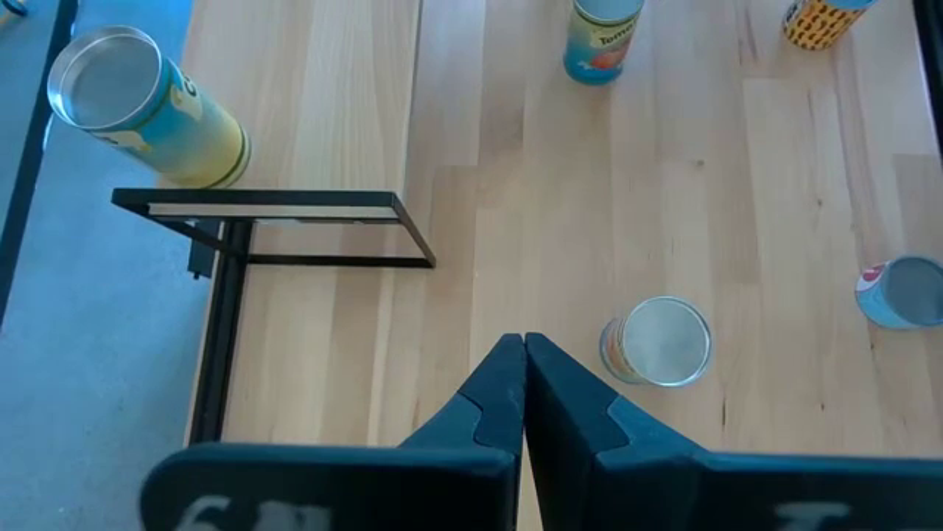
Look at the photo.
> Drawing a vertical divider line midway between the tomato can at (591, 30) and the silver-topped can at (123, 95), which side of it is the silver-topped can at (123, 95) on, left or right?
Left.
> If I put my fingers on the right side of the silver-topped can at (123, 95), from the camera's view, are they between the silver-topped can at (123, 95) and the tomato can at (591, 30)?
Yes.
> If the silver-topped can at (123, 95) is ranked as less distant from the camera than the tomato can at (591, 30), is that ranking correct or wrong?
Correct.
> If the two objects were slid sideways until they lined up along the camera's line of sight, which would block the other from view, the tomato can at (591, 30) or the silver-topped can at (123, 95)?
The silver-topped can.
